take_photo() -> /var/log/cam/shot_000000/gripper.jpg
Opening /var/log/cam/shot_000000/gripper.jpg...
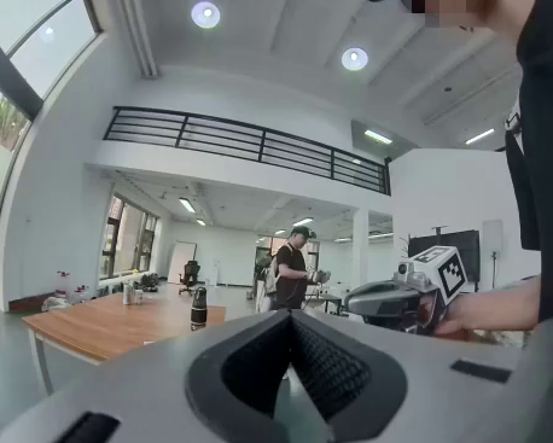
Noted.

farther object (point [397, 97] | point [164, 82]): Point [397, 97].
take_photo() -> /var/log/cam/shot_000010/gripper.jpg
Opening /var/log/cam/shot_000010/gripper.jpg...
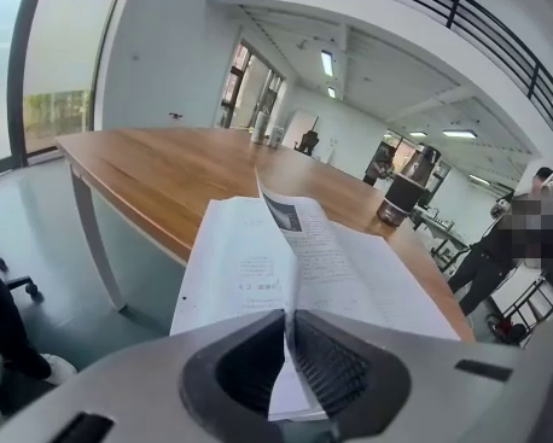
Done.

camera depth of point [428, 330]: 0.17 metres.
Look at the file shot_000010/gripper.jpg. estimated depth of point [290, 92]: 5.25 metres.
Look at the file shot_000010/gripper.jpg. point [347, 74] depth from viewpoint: 3.45 metres.
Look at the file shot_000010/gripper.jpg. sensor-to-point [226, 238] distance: 0.21 metres.
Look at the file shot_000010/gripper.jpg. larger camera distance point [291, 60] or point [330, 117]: Point [330, 117].
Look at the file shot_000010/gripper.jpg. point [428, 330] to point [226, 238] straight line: 0.28 metres.
